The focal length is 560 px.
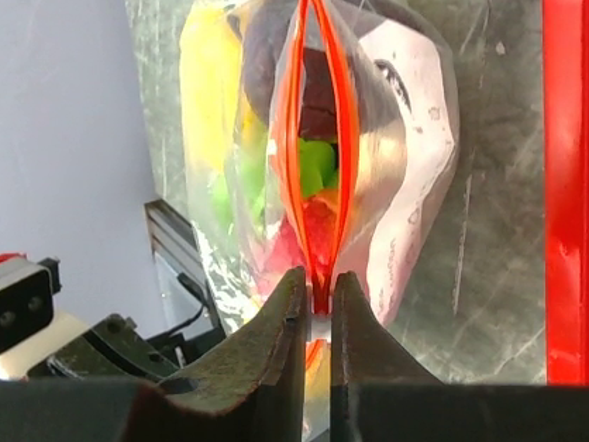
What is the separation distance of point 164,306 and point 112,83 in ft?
1.099

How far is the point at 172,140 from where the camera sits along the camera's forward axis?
24.63 inches

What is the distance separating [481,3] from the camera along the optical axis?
0.782ft

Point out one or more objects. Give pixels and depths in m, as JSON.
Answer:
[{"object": "orange-red zipper", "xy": [320, 287], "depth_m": 0.135}]

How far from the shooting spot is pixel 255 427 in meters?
0.075

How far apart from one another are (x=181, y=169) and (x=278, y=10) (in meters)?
0.440

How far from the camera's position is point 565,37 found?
13.1cm

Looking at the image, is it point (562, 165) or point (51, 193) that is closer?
point (562, 165)

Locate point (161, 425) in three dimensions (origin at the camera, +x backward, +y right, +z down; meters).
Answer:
(-0.044, -0.010, 0.016)

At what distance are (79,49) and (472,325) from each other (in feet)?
1.820

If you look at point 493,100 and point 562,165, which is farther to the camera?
point 493,100

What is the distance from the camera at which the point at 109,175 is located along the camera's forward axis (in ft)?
2.382

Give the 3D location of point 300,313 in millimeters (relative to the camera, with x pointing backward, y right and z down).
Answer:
(-124, 2, 21)

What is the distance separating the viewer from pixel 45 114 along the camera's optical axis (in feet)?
2.165

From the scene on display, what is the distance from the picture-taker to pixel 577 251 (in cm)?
14.5

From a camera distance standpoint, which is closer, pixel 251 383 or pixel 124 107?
pixel 251 383

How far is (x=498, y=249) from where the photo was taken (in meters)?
0.271

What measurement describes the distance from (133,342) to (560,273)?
0.843 feet
